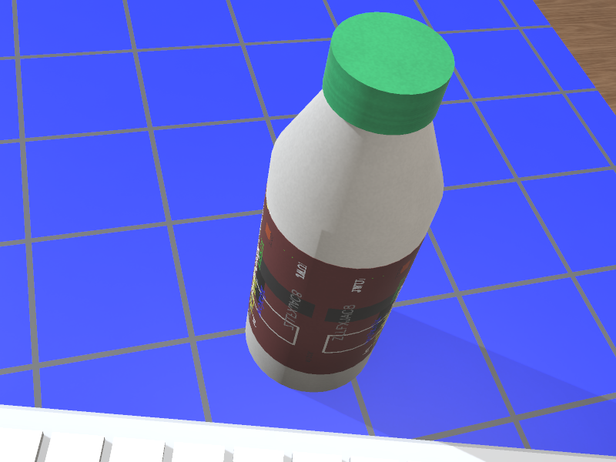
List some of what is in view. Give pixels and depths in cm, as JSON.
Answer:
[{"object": "bottle", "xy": [348, 202], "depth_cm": 18.2}]

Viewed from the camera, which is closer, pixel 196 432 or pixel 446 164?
pixel 196 432

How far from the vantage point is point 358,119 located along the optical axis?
0.554ft

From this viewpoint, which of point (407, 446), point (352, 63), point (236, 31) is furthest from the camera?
point (236, 31)

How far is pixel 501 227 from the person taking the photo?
32.4 cm

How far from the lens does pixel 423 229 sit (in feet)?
0.645

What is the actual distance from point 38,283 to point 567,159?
255 mm

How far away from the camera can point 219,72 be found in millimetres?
360

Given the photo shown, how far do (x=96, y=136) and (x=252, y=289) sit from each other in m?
0.125

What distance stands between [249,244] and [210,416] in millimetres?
77

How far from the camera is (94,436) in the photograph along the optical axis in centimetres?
22.4

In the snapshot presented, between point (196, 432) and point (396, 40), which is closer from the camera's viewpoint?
point (396, 40)

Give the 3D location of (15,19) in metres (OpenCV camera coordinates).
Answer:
(-0.149, -0.107, 0.362)

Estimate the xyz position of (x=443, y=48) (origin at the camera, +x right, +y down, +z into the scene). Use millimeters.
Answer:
(33, -44, 173)

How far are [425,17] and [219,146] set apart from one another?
16.2 centimetres

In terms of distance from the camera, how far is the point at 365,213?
0.602 feet

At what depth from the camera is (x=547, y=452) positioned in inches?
9.73

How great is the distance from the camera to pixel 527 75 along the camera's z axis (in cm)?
39.5
